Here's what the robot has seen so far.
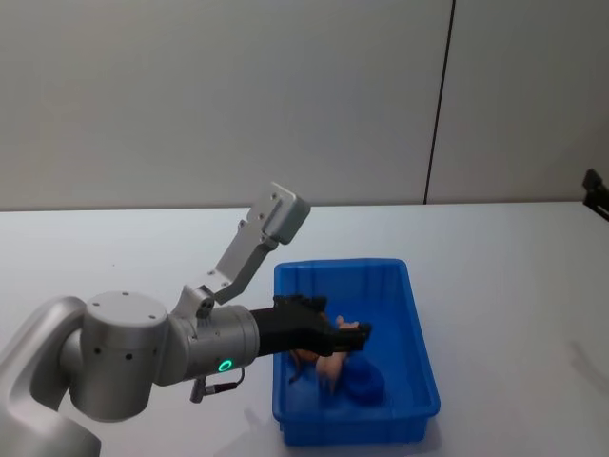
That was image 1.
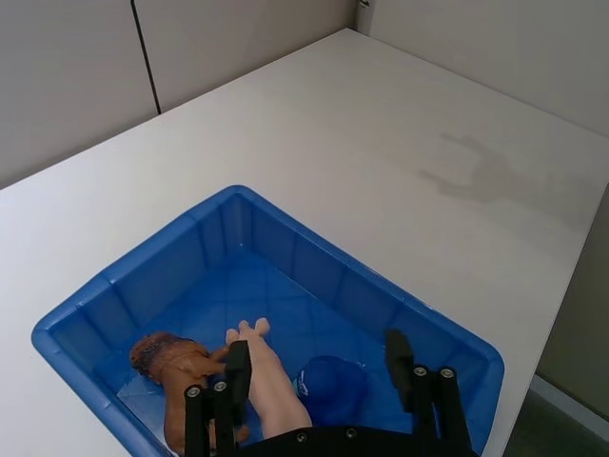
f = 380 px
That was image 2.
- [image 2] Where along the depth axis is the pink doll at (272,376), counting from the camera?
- Around 0.248 m.
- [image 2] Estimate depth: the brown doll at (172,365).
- Around 0.246 m.
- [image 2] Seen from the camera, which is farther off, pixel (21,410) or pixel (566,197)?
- Pixel (566,197).
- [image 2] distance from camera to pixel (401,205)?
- Around 0.418 m.
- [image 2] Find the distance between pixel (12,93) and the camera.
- Around 0.356 m.
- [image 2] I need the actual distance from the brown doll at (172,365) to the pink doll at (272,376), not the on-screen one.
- Around 0.066 m.
